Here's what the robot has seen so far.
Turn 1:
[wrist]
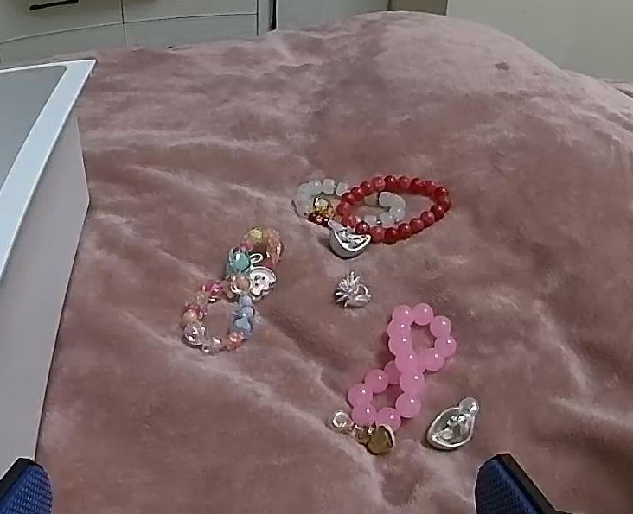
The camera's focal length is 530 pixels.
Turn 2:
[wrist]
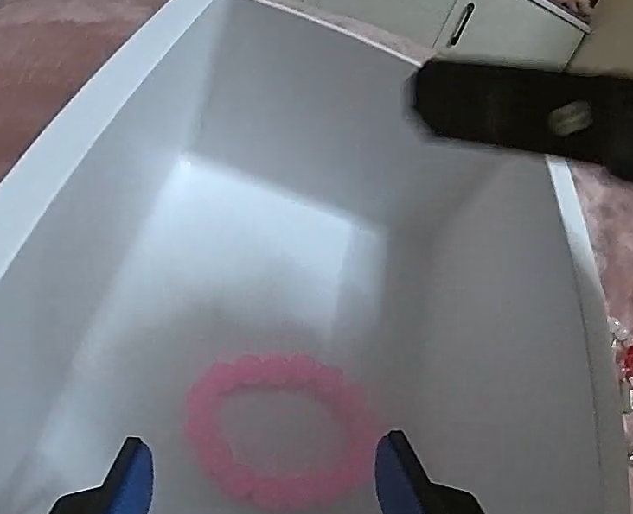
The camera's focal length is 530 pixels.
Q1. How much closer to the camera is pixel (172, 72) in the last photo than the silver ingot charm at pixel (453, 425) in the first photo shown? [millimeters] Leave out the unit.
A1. 47

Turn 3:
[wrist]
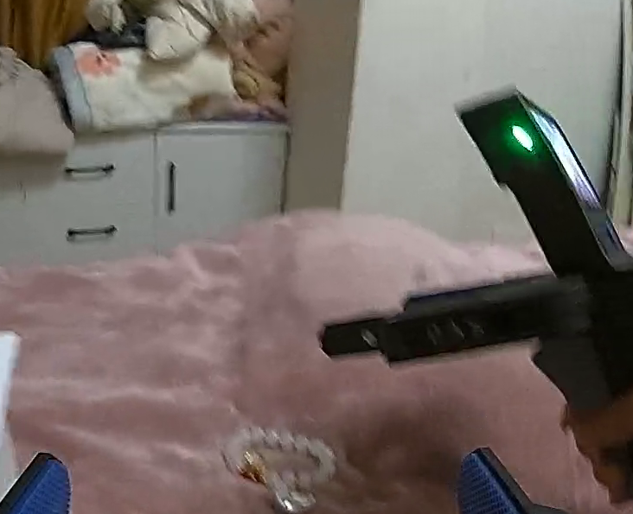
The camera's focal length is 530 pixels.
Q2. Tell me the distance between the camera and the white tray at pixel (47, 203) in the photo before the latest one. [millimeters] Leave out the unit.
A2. 112

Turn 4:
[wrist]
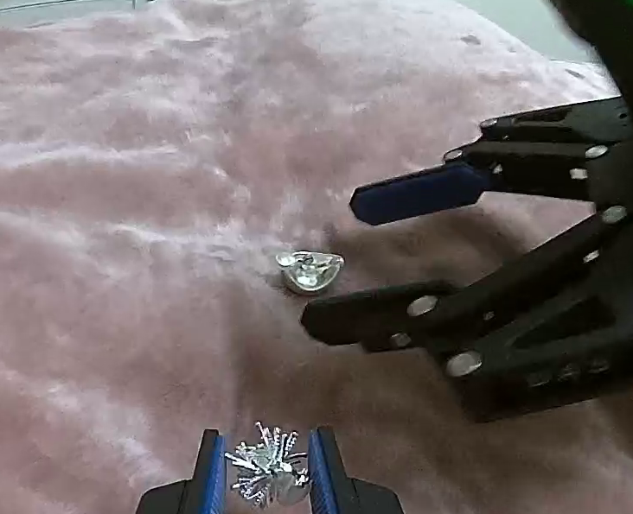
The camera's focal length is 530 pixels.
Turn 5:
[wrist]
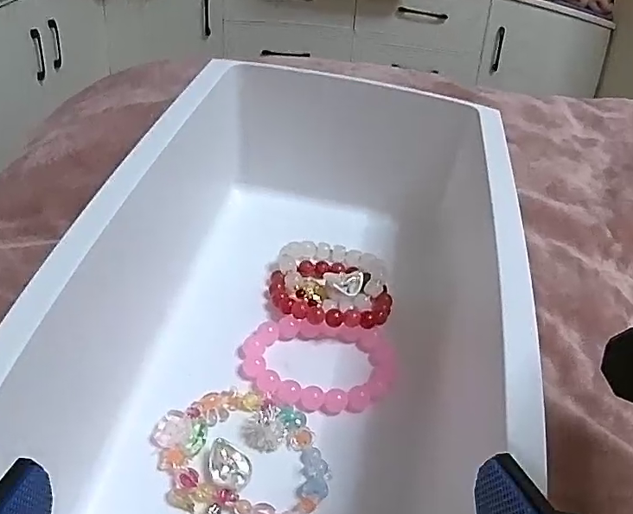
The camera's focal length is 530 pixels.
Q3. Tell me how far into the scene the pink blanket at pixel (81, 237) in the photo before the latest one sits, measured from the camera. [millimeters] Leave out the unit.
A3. 198

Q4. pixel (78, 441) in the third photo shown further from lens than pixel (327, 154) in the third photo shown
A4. No.

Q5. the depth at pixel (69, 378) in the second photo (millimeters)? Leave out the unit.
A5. 182

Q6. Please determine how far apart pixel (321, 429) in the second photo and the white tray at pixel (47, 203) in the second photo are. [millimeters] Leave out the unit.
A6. 141

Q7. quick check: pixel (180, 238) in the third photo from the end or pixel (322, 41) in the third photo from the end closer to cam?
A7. pixel (322, 41) in the third photo from the end

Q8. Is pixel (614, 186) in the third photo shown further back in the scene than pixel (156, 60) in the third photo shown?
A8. Yes.

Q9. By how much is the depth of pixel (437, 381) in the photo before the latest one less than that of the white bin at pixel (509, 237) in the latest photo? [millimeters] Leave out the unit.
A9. 30

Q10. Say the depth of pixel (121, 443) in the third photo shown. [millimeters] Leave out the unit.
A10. 302

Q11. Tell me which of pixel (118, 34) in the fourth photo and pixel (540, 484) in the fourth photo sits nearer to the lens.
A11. pixel (540, 484) in the fourth photo

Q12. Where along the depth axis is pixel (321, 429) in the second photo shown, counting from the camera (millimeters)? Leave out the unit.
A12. 206

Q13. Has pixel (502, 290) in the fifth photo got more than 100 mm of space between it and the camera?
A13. Yes.

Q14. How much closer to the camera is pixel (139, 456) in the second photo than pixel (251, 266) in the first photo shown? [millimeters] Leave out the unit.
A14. 190

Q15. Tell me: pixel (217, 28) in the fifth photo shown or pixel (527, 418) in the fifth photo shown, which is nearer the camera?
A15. pixel (527, 418) in the fifth photo shown

